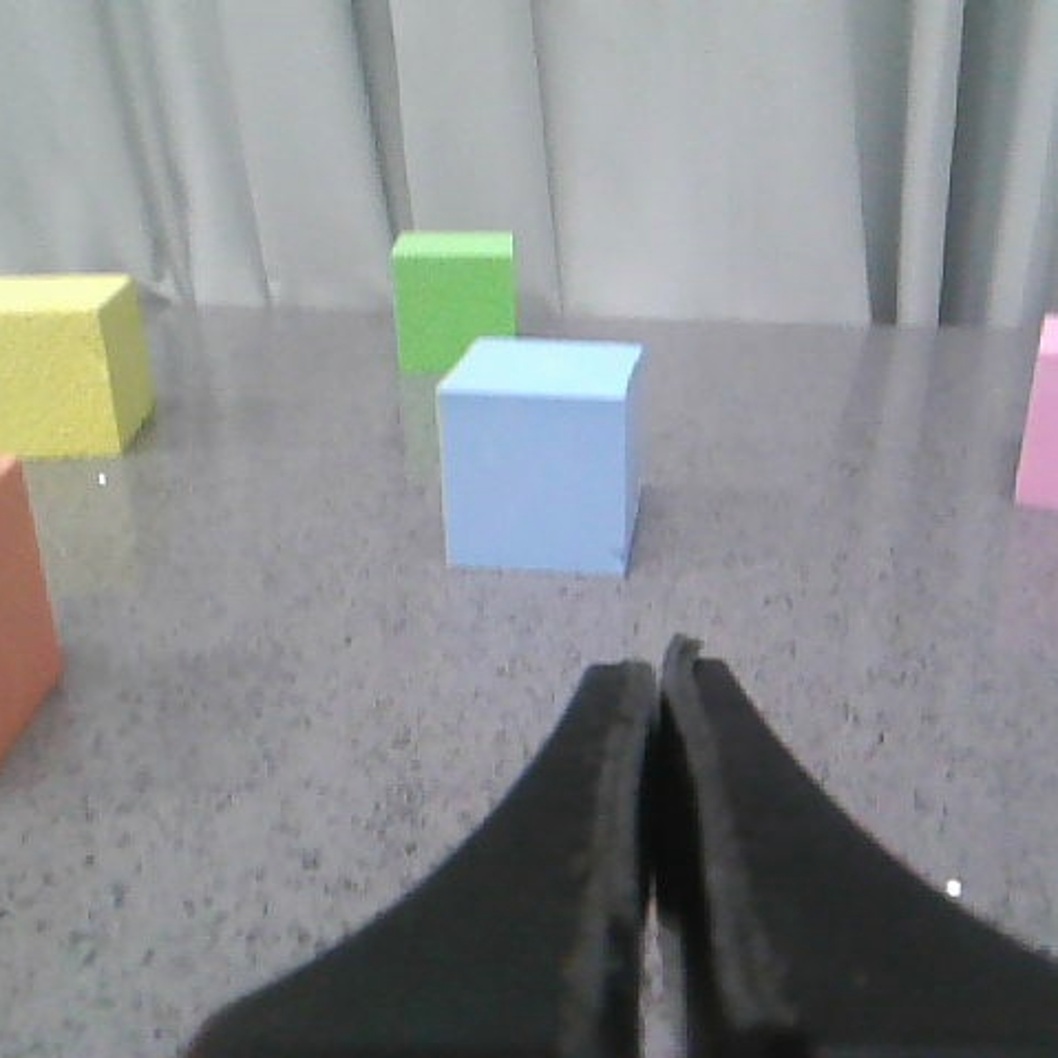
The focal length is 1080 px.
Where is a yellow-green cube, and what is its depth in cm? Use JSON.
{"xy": [45, 352], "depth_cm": 43.0}
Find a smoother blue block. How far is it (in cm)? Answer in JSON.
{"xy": [542, 475], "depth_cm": 34.6}
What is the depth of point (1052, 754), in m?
0.271
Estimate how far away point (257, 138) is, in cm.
64.9
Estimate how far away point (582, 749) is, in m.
0.093
